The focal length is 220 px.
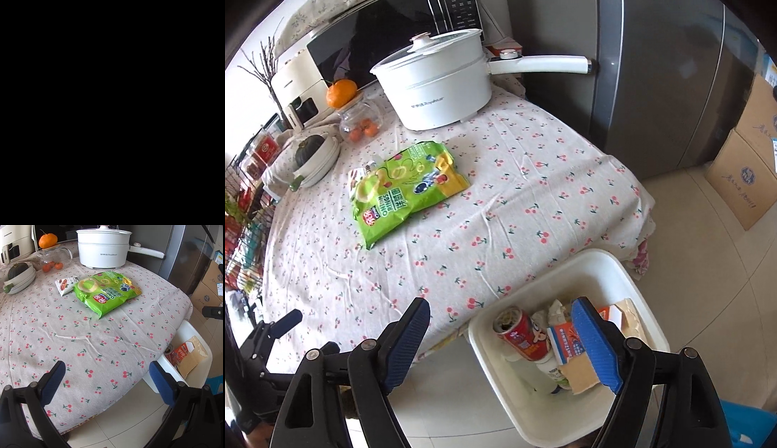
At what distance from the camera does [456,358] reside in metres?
0.455

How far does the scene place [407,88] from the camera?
0.311 m

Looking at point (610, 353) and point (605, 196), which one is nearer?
point (610, 353)

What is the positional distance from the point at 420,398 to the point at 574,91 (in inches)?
35.04

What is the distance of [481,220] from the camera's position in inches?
10.59

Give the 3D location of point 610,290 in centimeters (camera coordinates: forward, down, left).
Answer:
(30.0, 10.2, -17.2)

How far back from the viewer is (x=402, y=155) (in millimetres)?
336

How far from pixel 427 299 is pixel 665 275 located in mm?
604

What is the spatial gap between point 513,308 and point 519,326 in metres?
0.031

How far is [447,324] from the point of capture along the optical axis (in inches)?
8.52

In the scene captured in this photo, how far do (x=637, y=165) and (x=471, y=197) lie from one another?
20.07 inches

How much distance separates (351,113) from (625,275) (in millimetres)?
653

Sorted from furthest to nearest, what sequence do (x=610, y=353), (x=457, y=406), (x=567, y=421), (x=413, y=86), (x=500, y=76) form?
(x=500, y=76), (x=457, y=406), (x=413, y=86), (x=567, y=421), (x=610, y=353)

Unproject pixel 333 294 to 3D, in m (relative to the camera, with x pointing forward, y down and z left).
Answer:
(0.248, 0.102, 0.259)

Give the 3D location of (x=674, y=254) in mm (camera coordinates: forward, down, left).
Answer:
(497, 77, -520)

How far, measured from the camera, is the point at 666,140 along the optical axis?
468mm

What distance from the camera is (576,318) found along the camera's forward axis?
0.099 meters

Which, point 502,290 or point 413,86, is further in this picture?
point 413,86

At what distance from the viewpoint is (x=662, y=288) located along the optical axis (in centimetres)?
45.7

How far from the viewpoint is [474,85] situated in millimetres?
357

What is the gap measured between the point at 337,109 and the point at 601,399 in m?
0.795

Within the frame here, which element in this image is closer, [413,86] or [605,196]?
[605,196]

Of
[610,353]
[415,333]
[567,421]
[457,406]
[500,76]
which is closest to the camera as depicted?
[610,353]
